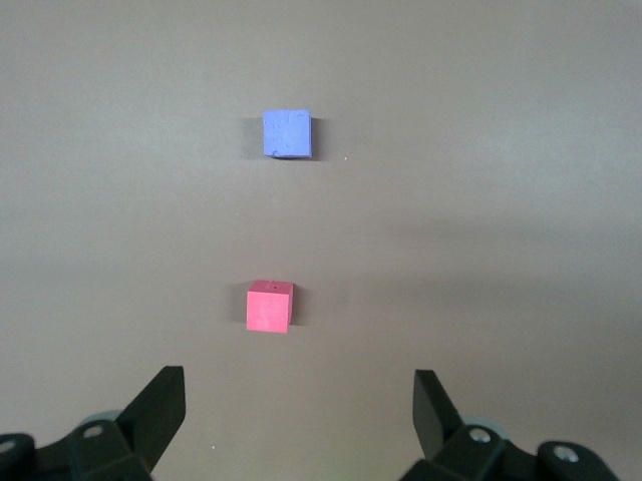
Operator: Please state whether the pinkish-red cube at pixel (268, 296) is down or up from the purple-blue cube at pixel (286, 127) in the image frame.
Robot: down
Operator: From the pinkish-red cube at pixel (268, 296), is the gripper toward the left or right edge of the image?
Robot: right
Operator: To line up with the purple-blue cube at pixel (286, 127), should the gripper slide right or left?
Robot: left
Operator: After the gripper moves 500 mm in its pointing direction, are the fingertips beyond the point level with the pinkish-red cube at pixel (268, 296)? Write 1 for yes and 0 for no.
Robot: 1
